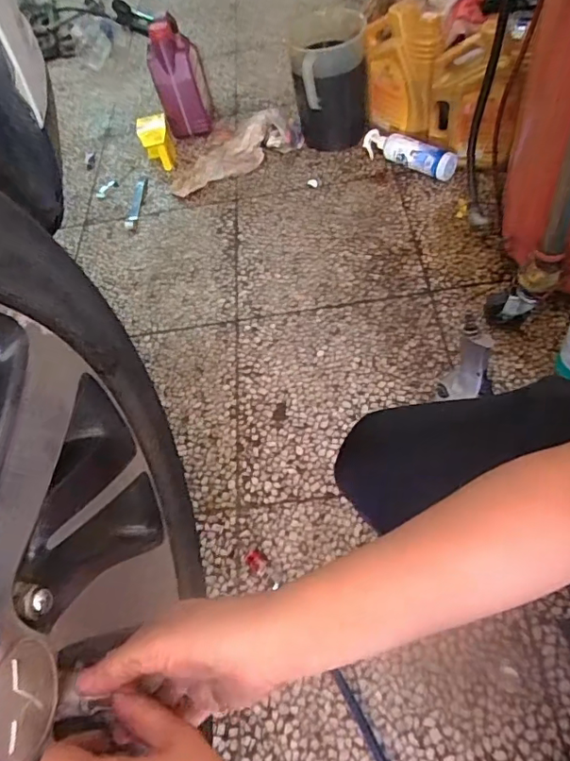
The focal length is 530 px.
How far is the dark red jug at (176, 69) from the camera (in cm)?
139.2
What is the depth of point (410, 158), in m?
1.239
